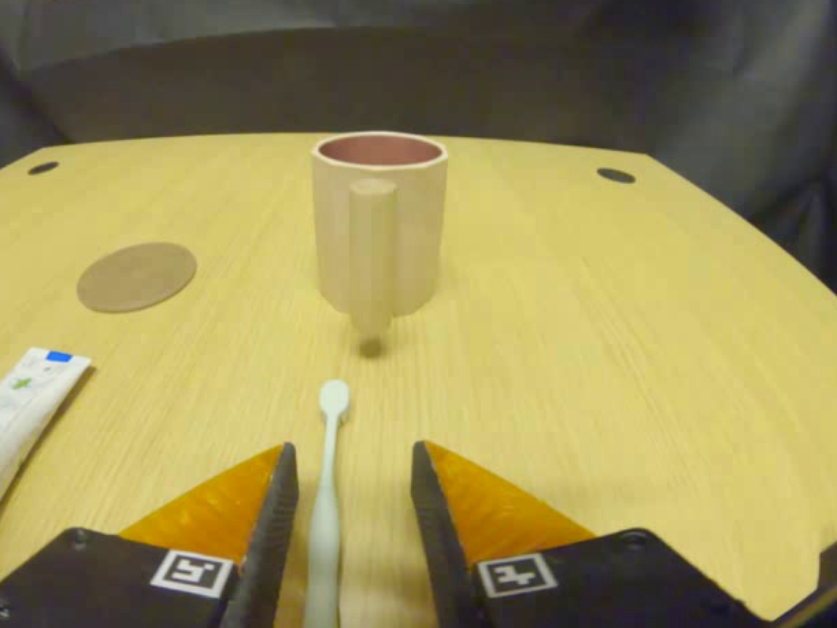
Width-wise, the beige cup at [388, 254] comes in at 0.071 m.
The scene depth at the beige cup at [388, 254] is 0.207 m.
